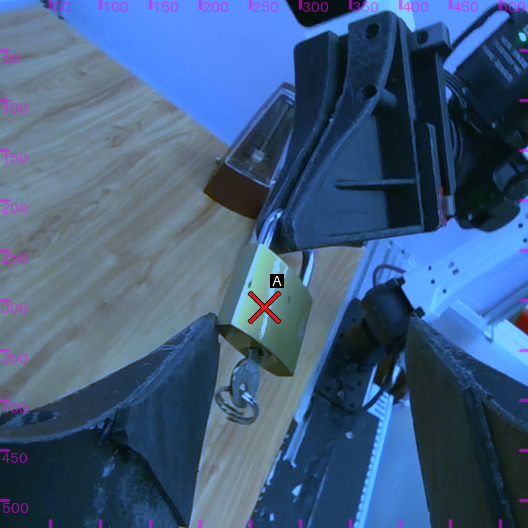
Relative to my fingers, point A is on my left.
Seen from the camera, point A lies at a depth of fifteen centimetres.
